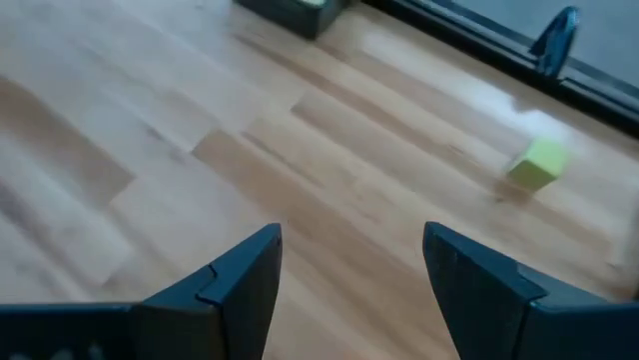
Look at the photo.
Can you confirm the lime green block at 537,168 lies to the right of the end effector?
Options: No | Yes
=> Yes
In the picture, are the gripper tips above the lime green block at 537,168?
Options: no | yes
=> no
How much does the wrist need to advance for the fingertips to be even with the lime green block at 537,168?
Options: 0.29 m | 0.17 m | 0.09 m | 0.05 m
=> 0.17 m
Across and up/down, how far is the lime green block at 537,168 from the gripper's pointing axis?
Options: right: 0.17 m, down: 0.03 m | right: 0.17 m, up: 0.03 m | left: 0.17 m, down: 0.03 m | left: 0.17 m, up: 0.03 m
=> right: 0.17 m, down: 0.03 m
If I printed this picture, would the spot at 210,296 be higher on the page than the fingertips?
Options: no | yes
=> no
